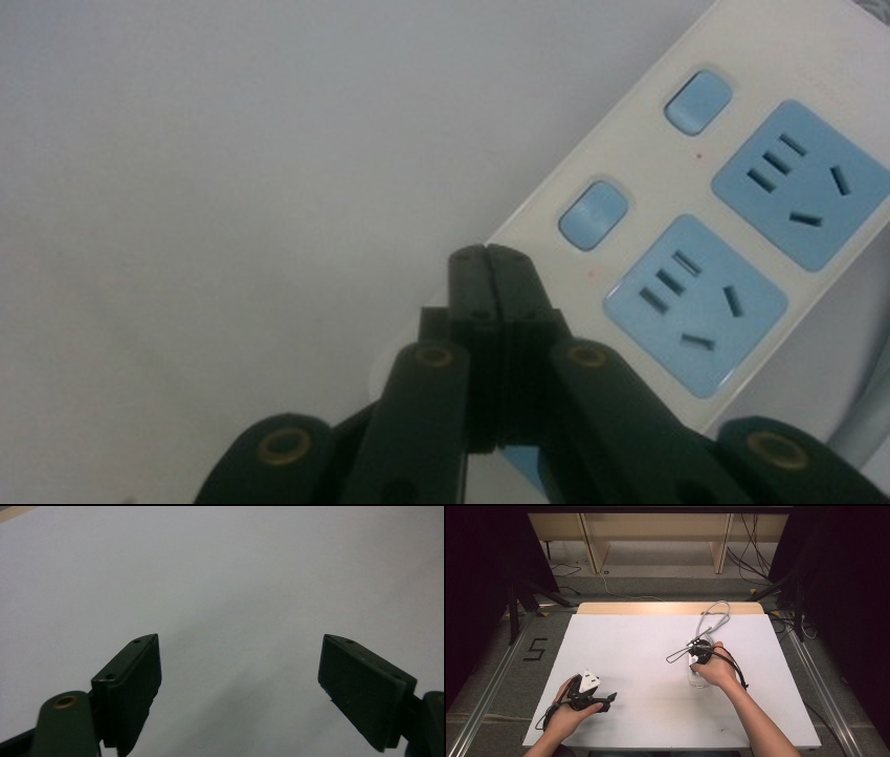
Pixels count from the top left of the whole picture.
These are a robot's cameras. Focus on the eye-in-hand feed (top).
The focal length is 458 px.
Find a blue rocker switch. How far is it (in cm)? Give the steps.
Position in the image: (593, 211)
Edge pixels: (570, 240), (617, 189)
Apparent span = sqrt((617 - 570)^2 + (240 - 189)^2) = 69 px
True span: about 1.8 cm
Distance = focal length * true span / apparent span = 458 * 1.8 / 69 = 11.9 cm
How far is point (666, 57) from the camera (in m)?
0.125
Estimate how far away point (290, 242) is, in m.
0.151
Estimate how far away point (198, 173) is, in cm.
15.6
